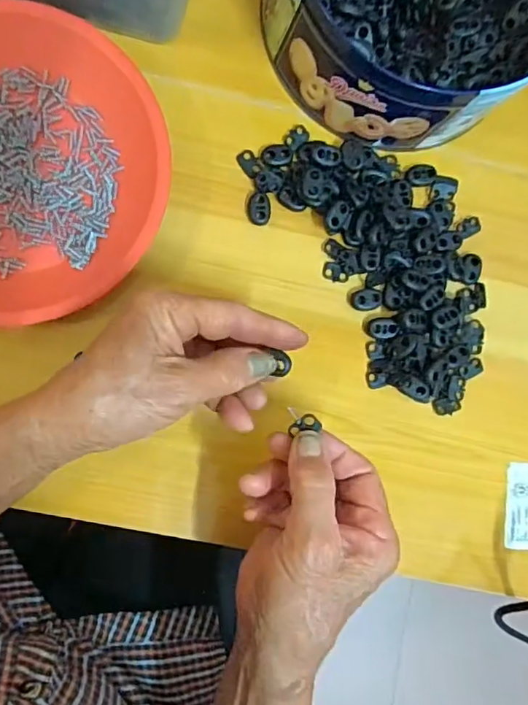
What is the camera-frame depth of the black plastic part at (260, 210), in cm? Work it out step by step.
Opposite edges: (258, 192), (258, 225)
True size across the view ~ 2.3 cm
Apparent size = 225 - 192 = 33 px
Focal length ~ 530 px
Depth = focal length * true size / apparent size = 530 * 2.3 / 33 = 36.9 cm
